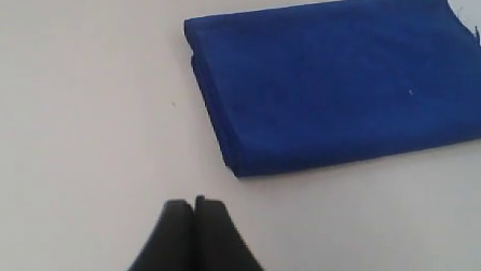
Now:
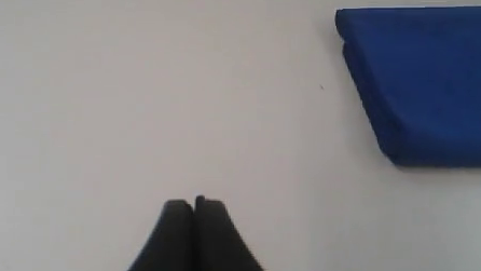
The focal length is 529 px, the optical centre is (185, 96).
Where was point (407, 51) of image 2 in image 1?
[245, 60]
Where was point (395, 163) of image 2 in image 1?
[236, 175]
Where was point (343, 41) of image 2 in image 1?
[192, 52]
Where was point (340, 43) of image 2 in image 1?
[189, 54]
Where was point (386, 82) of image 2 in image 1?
[228, 97]
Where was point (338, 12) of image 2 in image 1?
[185, 22]
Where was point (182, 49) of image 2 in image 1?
[40, 76]
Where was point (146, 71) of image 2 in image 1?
[5, 107]
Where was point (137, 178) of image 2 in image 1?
[7, 229]
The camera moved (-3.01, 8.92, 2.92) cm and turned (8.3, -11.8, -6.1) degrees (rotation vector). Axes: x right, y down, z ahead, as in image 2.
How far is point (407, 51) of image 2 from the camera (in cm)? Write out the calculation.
Same point in image 1: (245, 60)
Lens distortion: small
With the camera's turn undone = (245, 60) rotated by (-8.3, 11.8, 6.1) degrees = (359, 150)
Disparity in y = 150 - 51 = 99 px
Pixels from centre = 150 - 96 = 54 px
Depth = (focal length · move down - pixels from centre · move ahead) / disparity = (529 · 8.92 - 54 · 2.92) / 99 = (4718.68 - 157.68) / 99 = 4561 / 99 = 46.1 cm
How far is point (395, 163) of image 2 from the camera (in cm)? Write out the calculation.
Same point in image 1: (236, 175)
Lens distortion: small
With the camera's turn undone = (236, 175) rotated by (-8.3, 11.8, 6.1) degrees = (340, 272)
Disparity in y = 272 - 163 = 109 px
Pixels from centre = 272 - 96 = 176 px
Depth = (focal length · move down - pixels from centre · move ahead) / disparity = (529 · 8.92 - 176 · 2.92) / 109 = (4718.68 - 513.92) / 109 = 4204.76 / 109 = 38.6 cm
